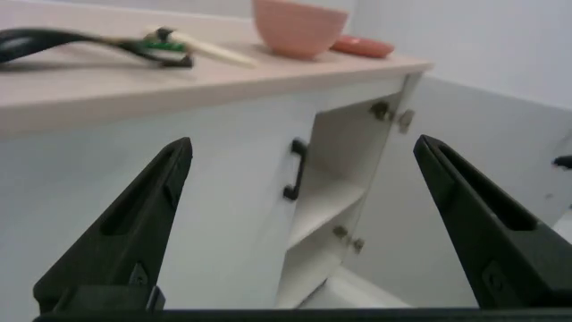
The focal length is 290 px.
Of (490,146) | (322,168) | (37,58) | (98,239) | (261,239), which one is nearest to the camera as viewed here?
(98,239)

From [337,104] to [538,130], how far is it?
1.514 ft

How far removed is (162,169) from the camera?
10.5 cm

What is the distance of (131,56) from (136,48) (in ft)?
0.204

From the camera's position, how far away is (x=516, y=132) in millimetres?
631

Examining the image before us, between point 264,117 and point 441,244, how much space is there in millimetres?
670

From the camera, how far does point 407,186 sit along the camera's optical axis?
0.786m

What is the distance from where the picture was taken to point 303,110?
0.422 metres

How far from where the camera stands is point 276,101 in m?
0.368

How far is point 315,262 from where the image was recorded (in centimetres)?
94.2

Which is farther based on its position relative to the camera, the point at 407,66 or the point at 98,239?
the point at 407,66

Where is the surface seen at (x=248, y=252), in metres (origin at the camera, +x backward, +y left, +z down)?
(-0.476, 0.058, 0.142)

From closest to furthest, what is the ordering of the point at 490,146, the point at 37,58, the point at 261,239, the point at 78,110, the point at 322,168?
1. the point at 78,110
2. the point at 37,58
3. the point at 261,239
4. the point at 490,146
5. the point at 322,168

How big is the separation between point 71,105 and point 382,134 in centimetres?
70.4

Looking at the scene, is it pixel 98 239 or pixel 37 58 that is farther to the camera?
pixel 37 58

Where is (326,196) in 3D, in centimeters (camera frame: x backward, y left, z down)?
(-80.5, -11.4, 8.6)

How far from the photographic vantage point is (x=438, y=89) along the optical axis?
26.82 inches

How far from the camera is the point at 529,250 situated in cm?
7.2

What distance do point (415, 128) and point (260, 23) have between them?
0.487m

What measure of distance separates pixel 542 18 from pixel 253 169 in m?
1.030

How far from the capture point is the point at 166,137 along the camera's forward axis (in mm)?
272

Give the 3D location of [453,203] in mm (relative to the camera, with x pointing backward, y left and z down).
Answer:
(-101, -58, 13)

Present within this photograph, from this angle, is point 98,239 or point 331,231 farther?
point 331,231
